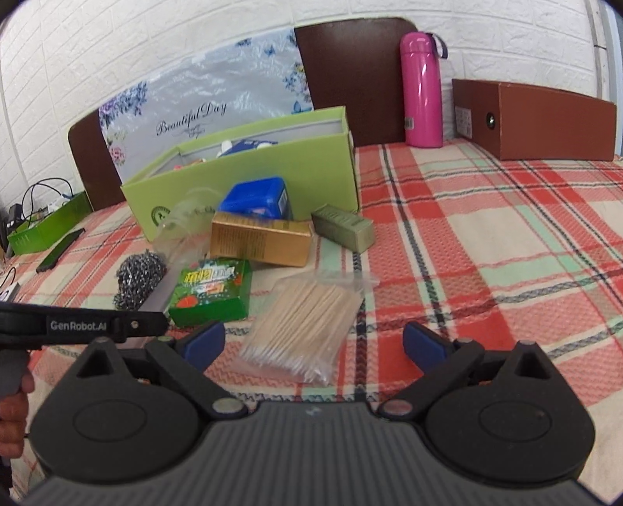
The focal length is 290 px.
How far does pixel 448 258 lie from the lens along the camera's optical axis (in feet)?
0.700

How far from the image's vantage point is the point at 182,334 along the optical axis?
7.81 inches

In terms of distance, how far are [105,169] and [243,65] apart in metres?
0.436

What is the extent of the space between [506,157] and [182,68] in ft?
1.901

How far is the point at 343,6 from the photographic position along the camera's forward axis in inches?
14.78

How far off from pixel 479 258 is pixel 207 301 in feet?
0.690

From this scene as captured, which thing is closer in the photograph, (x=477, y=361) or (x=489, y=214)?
(x=477, y=361)

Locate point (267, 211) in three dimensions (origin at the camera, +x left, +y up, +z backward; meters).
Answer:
(0.038, 0.034, -0.243)

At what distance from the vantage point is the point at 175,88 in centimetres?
46.0

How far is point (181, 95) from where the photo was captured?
0.468 m

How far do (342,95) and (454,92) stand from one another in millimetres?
208

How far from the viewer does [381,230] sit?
0.265 meters

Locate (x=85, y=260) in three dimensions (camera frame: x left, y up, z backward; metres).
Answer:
(0.369, -0.015, -0.365)

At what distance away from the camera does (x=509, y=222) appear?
0.229 metres

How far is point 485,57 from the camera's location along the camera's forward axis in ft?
1.266

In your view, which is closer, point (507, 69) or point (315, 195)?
point (315, 195)

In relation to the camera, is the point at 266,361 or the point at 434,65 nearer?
the point at 266,361

